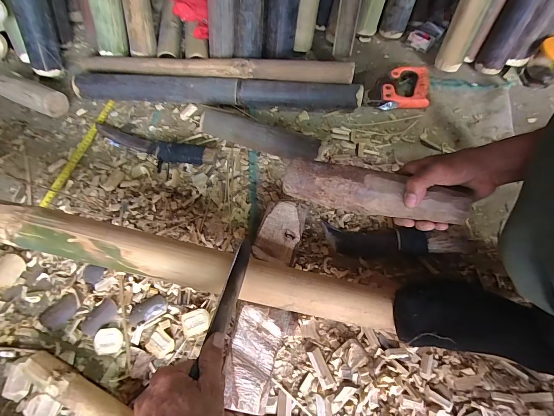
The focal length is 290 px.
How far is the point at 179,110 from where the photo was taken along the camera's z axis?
2.213ft

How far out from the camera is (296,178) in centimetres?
44.4

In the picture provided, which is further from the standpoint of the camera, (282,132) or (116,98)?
(116,98)

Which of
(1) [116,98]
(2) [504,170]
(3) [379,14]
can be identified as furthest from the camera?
(3) [379,14]

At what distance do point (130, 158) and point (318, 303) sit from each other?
496mm

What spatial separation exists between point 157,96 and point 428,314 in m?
0.674

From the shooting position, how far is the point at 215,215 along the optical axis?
565mm

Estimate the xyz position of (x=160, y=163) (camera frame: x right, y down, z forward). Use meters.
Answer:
(-0.248, -0.094, 0.619)

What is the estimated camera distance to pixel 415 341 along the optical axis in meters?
0.395

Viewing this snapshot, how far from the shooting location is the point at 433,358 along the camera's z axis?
456 millimetres

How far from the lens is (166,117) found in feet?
2.220

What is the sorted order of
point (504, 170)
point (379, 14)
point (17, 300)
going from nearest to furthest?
1. point (504, 170)
2. point (17, 300)
3. point (379, 14)

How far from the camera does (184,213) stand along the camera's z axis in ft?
1.864

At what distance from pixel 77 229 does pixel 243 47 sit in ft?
1.677

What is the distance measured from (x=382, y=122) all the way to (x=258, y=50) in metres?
0.330

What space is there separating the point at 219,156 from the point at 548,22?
0.788m

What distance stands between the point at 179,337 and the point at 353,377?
27.7 cm

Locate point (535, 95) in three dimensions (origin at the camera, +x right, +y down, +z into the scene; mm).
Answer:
(610, -267, 697)

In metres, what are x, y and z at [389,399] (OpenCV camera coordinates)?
(0.166, 0.281, 0.433)

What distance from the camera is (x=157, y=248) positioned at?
1.359ft

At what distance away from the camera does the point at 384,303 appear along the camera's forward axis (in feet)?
1.378

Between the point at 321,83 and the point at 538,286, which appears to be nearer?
the point at 538,286
